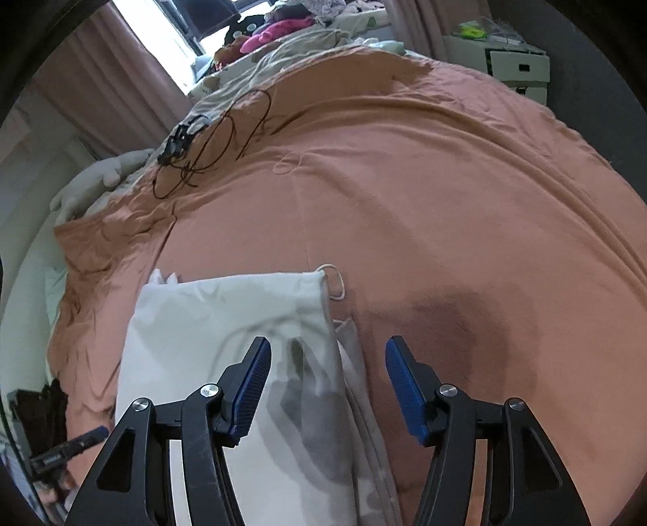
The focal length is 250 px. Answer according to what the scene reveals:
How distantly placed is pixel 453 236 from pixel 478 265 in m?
0.036

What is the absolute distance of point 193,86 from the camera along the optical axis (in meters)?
0.960

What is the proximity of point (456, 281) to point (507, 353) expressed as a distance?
0.069 metres

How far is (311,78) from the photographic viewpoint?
399mm

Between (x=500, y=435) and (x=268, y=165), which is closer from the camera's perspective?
(x=500, y=435)

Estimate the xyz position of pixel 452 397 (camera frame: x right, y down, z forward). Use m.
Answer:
(0.042, 0.039, 0.068)

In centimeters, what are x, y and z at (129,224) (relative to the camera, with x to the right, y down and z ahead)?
(-56.7, -15.7, 55.0)

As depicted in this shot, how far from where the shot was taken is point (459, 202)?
0.679ft

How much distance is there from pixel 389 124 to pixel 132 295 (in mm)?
571

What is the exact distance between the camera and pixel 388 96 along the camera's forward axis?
1.068 feet

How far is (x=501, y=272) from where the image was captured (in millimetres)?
161

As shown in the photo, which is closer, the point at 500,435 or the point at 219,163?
the point at 500,435

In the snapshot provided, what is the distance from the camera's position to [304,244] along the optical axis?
0.858 feet

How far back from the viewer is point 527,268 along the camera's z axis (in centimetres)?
15.1

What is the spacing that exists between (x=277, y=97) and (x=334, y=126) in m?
0.183

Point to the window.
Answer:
(174, 36)

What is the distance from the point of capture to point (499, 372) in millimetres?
131

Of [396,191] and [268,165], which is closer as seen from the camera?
[396,191]

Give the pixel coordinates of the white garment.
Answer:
(227, 319)
